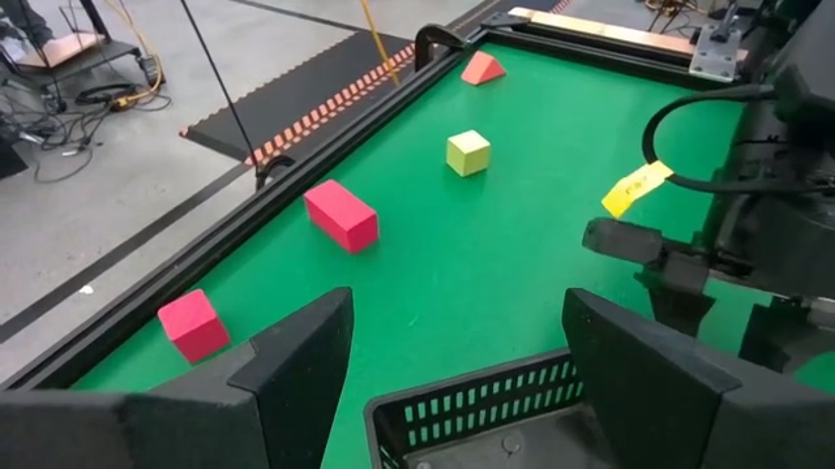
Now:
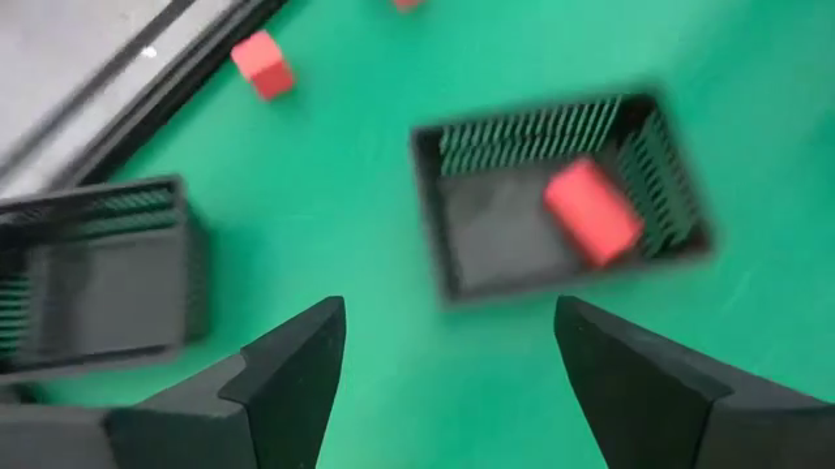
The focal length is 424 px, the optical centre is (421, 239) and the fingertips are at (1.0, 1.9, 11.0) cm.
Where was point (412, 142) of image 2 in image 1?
[371, 416]
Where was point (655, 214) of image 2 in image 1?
out of view
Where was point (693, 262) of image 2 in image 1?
out of view
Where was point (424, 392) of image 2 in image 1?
out of view
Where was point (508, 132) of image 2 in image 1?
[483, 393]
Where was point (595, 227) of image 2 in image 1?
out of view
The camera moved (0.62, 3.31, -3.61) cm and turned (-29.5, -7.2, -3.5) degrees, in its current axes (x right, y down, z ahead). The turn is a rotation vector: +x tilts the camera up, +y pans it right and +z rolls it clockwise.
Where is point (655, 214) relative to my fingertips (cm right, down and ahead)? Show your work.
Same point in image 1: out of view, so can't triangulate
Estimated depth ≈ 26.8 cm
Right of the camera ≈ 15.0 cm
Down from the camera ≈ -1.6 cm
From the fingertips = (right, down, depth) − fingertips = (15.0, -1.6, 26.8) − (1.0, 1.9, 11.0) = (14.0, -3.5, 15.8) cm
Between the fingers? no
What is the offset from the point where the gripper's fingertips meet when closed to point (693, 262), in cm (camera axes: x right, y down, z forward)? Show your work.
Same point in image 1: out of view, so can't triangulate
Estimated depth ≈ 23.2 cm
Right of the camera ≈ 15.1 cm
Down from the camera ≈ 1.3 cm
From the fingertips = (right, down, depth) − fingertips = (15.1, 1.3, 23.2) − (1.0, 1.9, 11.0) = (14.1, -0.6, 12.2) cm
Between the fingers? no
